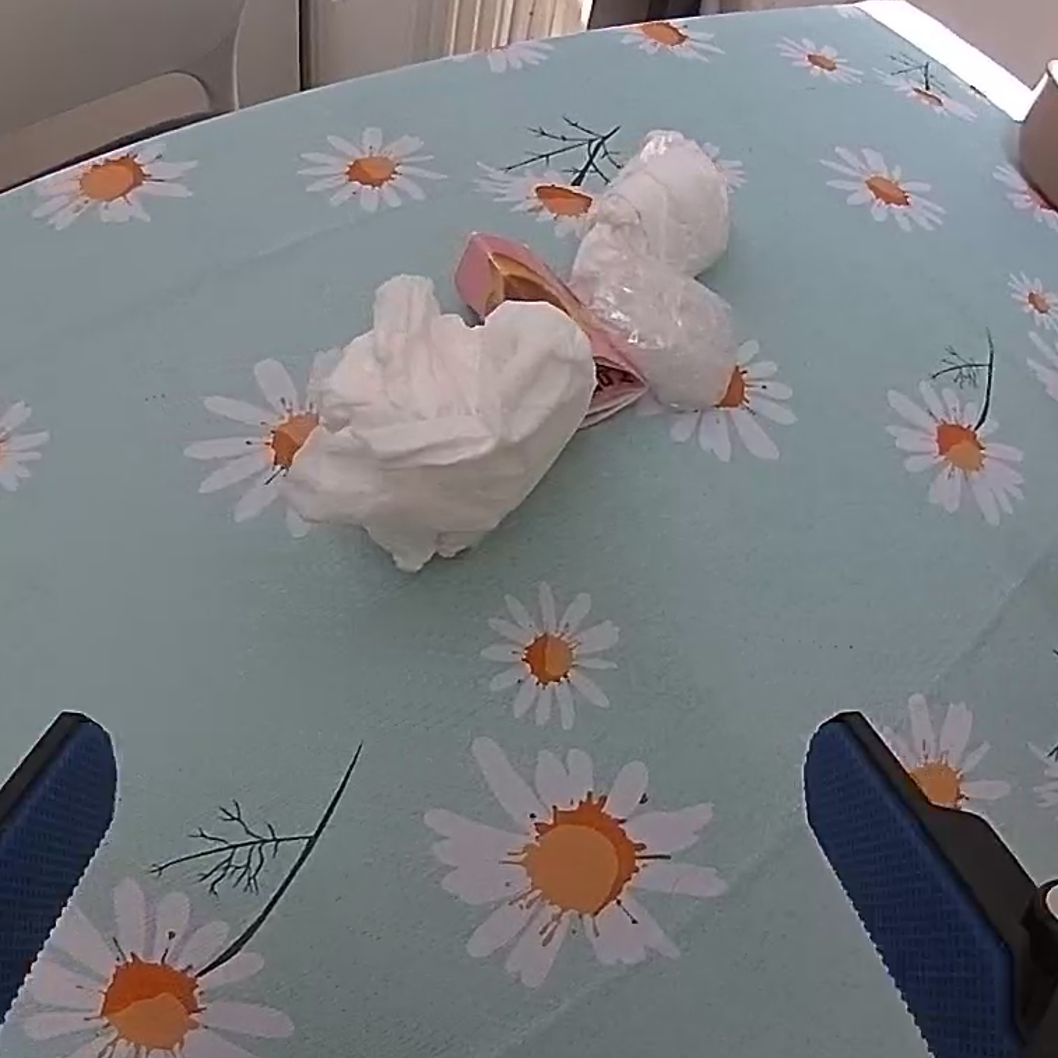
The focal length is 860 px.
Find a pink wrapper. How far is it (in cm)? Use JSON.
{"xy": [508, 277], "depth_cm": 25.0}
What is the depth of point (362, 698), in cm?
20.6
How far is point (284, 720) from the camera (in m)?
0.20
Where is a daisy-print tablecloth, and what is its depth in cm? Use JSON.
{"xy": [598, 1037], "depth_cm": 16.3}
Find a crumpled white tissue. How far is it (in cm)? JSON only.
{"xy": [443, 424], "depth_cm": 17.6}
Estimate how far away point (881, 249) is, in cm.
33.3
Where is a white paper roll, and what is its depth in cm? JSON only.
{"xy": [674, 200], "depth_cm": 26.8}
